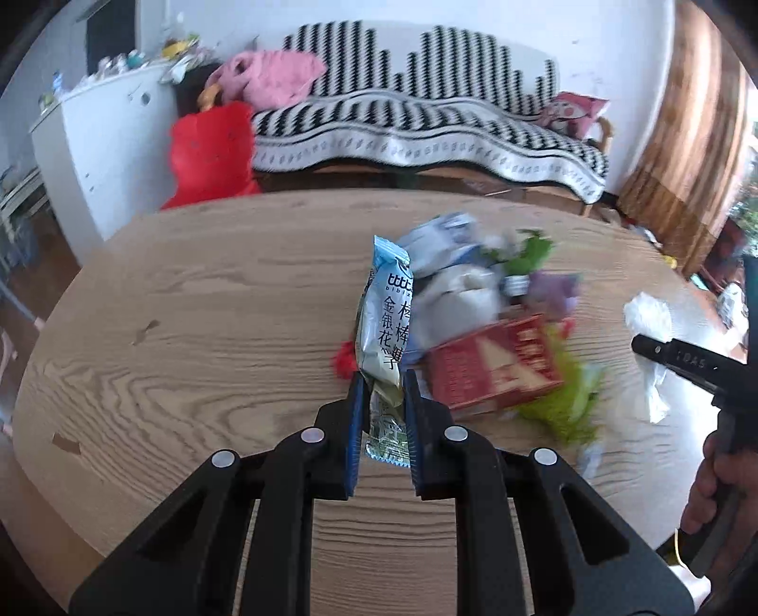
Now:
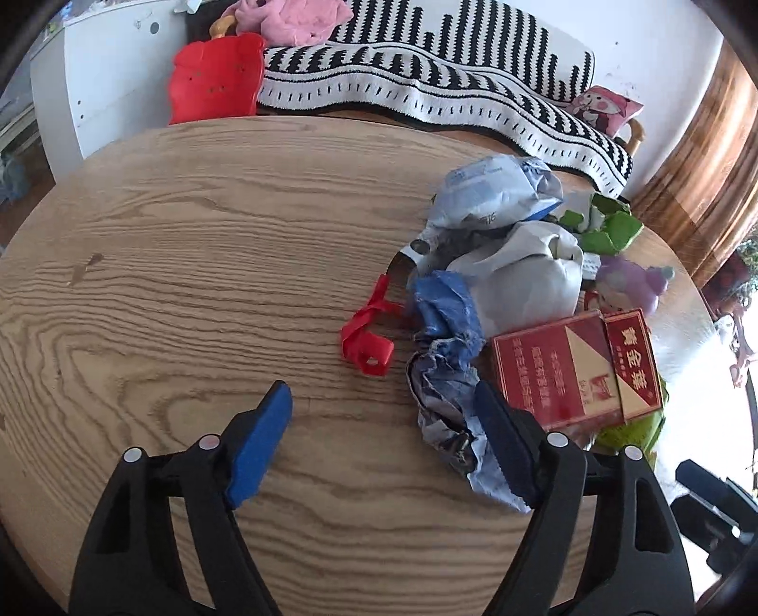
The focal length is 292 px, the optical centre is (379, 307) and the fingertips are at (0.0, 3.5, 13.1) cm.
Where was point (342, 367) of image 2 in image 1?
[339, 379]
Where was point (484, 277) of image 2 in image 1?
[421, 311]
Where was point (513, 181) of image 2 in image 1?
[432, 242]
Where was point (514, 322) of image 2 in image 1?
[444, 337]
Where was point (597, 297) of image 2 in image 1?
[525, 308]
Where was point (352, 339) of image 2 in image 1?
[341, 361]
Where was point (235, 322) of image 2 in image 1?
[268, 359]
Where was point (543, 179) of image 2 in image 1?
[461, 232]
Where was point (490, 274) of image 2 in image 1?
[423, 308]
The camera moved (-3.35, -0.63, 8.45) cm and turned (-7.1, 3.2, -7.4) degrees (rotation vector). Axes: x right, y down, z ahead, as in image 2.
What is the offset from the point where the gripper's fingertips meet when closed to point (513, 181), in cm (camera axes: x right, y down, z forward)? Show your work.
Same point in image 1: (432, 242)
Lens distortion: too large to triangulate
Depth ≈ 13.7 cm
Right of the camera ≈ 7.3 cm
Down from the camera ≈ -6.9 cm
From the fingertips = (right, down, depth) - fingertips = (7.3, -6.9, 13.7) - (0.0, 3.5, 13.1) = (7.3, -10.4, 0.6) cm
Between the fingers? no
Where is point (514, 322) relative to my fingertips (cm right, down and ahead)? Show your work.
Same point in image 1: (444, 337)
Lens distortion: too large to triangulate
Depth ≈ 13.9 cm
Right of the camera ≈ 6.9 cm
Down from the camera ≈ 0.8 cm
From the fingertips = (right, down, depth) - fingertips = (6.9, 0.8, 13.9) - (0.0, 3.5, 13.1) = (6.9, -2.7, 0.8) cm
Between the fingers? no
